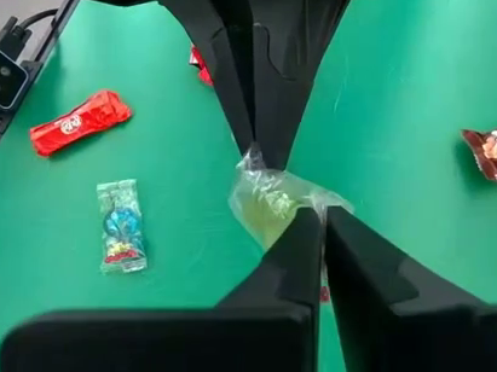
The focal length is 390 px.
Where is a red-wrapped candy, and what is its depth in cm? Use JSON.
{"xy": [103, 111], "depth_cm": 34.2}
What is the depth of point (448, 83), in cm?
32.1
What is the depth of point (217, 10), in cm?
13.2
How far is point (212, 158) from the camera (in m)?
0.324
